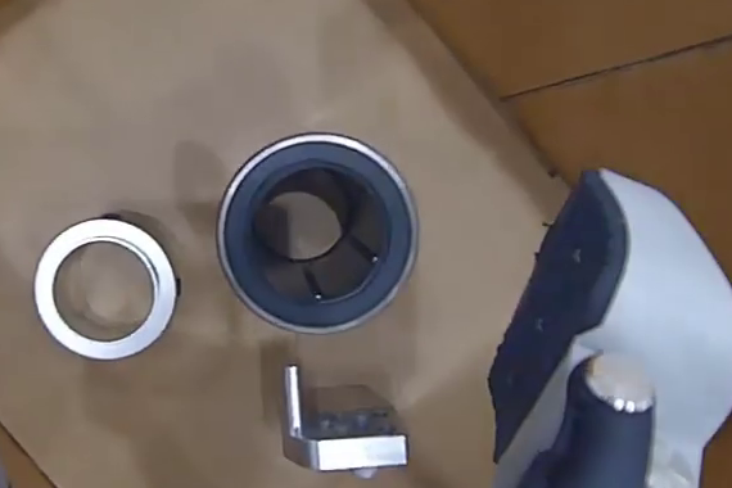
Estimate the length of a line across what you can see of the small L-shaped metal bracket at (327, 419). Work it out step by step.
Real span ≈ 3.9 cm
Edge pixels: (284, 419), (397, 419)
Span in pixels = 397 - 284 = 113 px
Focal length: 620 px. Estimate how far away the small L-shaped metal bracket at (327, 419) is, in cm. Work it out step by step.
Depth = focal length × real span / span in pixels = 620 × 3.9 / 113 = 21.4 cm
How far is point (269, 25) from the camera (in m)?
0.218
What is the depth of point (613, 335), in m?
0.075
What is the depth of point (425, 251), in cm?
22.0
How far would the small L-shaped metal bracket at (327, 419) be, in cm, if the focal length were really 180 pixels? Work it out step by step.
Depth = focal length × real span / span in pixels = 180 × 3.9 / 113 = 6.2 cm
